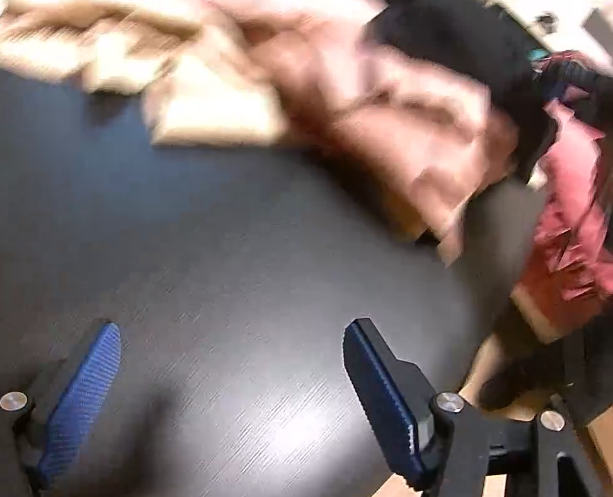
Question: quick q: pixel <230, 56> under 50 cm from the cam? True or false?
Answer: True

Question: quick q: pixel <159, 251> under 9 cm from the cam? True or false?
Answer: False

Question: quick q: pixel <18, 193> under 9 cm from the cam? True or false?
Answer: False

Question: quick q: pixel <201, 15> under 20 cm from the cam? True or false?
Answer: False

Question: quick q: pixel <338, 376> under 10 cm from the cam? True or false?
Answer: False

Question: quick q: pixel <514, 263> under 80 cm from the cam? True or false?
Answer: True

